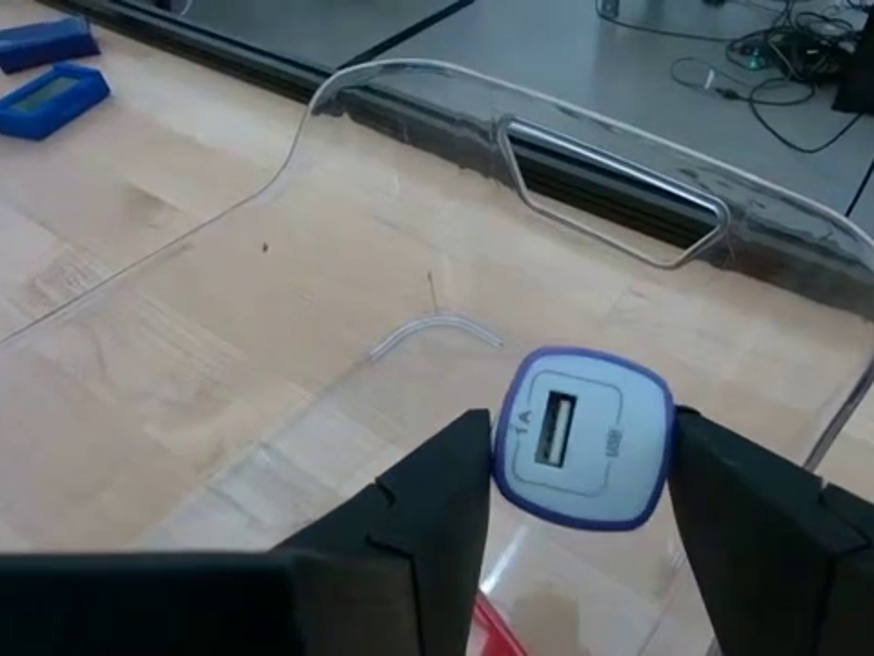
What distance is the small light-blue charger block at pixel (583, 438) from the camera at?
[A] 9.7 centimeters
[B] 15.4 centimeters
[A]
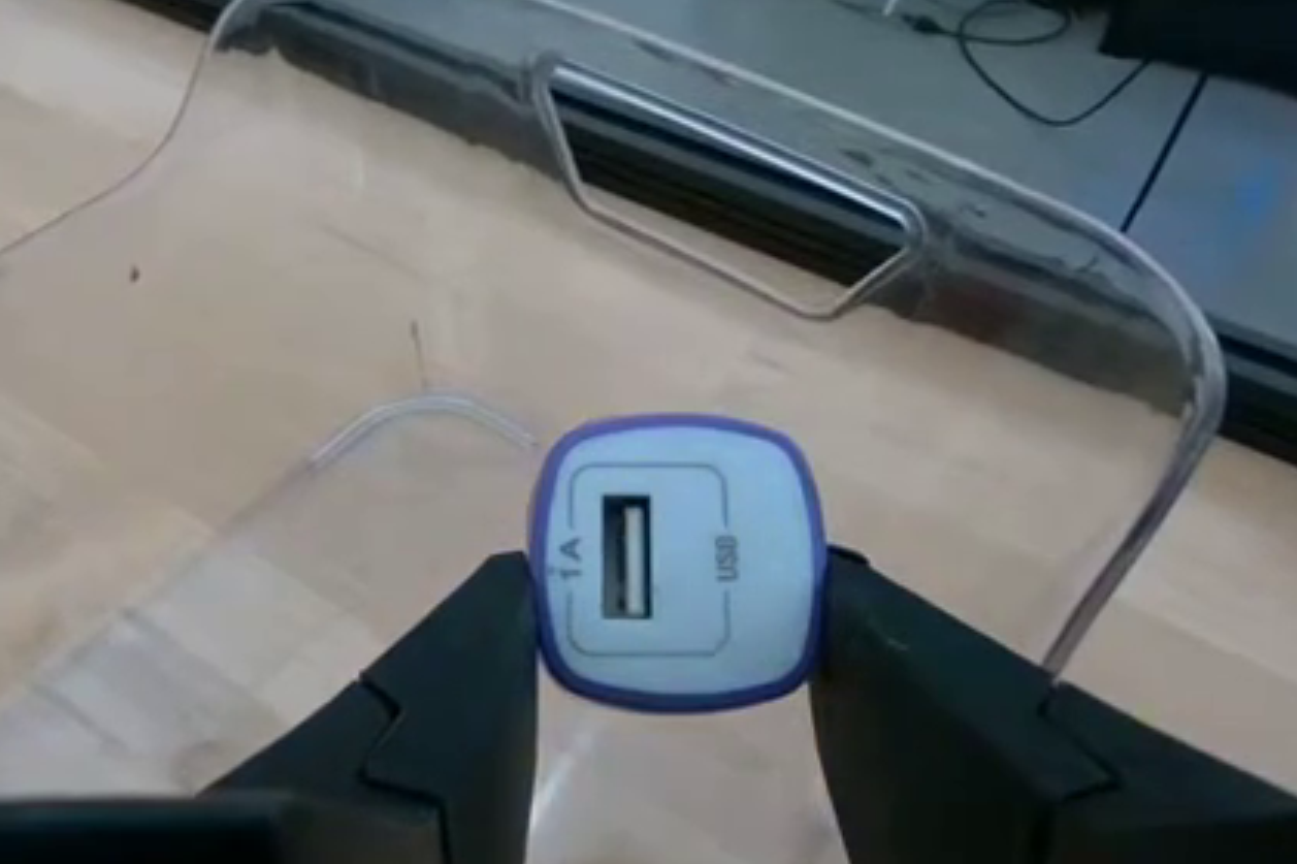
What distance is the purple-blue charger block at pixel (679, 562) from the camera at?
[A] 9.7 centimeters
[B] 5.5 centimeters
[A]
